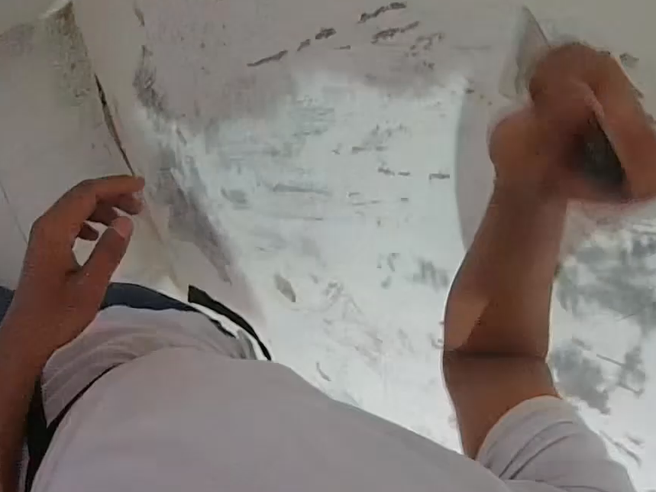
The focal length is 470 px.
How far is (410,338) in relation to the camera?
0.661 m

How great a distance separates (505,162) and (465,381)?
23.4 centimetres

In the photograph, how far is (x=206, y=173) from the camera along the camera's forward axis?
0.889 m

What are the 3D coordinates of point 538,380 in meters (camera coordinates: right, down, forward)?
(0.181, 0.111, 0.362)

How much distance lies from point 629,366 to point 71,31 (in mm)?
1422

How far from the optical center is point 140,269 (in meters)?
1.374

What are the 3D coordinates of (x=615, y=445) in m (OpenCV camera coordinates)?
(0.339, 0.223, 0.440)

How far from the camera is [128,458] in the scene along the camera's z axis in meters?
0.232

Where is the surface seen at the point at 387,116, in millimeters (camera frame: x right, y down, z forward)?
(63, -143, 499)

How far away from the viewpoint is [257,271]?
3.016ft

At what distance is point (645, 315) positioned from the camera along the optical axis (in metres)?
0.363

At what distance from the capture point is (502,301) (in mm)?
350

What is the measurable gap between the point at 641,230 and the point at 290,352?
768mm

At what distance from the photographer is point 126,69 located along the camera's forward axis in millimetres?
944

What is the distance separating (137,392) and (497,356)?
0.297 metres

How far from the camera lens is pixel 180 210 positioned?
1077 millimetres
